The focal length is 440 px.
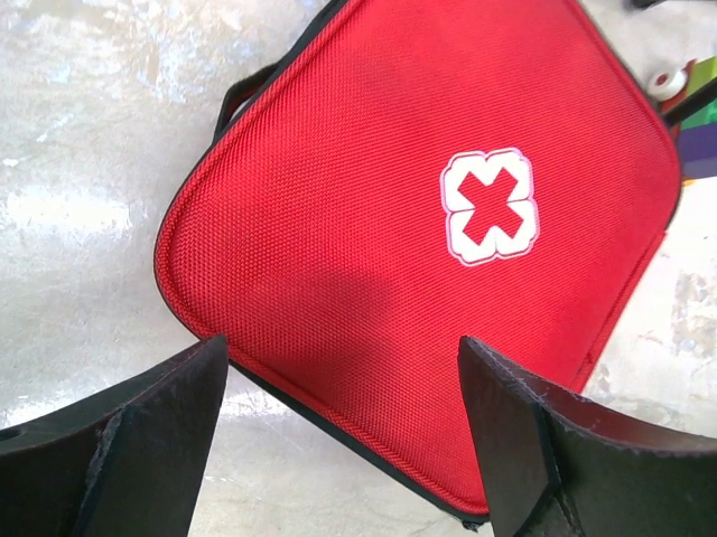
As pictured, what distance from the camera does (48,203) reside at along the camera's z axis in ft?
0.727

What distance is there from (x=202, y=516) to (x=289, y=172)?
208mm

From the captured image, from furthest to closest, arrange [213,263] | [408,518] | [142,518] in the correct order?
1. [408,518]
2. [213,263]
3. [142,518]

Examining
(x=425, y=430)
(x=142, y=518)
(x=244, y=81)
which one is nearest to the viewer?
(x=142, y=518)

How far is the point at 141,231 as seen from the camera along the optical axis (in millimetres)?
238

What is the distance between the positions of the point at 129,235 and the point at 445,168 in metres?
0.171

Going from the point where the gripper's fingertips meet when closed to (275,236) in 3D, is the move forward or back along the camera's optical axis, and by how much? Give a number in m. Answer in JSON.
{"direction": "forward", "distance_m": 0.020}

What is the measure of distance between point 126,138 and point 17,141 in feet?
0.160

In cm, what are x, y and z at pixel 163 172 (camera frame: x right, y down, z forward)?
(-11.3, -5.5, 24.2)

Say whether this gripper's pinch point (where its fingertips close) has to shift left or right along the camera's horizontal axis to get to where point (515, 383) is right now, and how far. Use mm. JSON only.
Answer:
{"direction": "right", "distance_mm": 42}

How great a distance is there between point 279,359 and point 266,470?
0.132m

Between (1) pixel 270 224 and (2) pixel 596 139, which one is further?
(2) pixel 596 139

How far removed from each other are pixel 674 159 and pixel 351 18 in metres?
0.217

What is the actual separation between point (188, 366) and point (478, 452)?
0.083 meters

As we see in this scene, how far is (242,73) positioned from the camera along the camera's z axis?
0.847 feet

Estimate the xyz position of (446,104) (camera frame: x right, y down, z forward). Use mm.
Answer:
(37, -77, 200)

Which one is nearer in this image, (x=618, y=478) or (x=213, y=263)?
(x=618, y=478)

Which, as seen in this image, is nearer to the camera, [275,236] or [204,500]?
[275,236]

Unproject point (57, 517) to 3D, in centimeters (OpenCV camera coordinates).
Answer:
(-4.6, 3.6, 6.4)

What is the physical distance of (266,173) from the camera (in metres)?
0.166

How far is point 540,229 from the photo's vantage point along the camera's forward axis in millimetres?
220

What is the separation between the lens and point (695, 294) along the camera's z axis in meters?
0.422

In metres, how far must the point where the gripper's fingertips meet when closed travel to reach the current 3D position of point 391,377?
0.047

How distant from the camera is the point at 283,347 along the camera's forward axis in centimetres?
17.0

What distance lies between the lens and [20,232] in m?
0.217

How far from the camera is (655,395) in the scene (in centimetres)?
40.1

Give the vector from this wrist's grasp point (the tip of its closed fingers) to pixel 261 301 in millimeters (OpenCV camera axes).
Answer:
(-31, -13, 18)
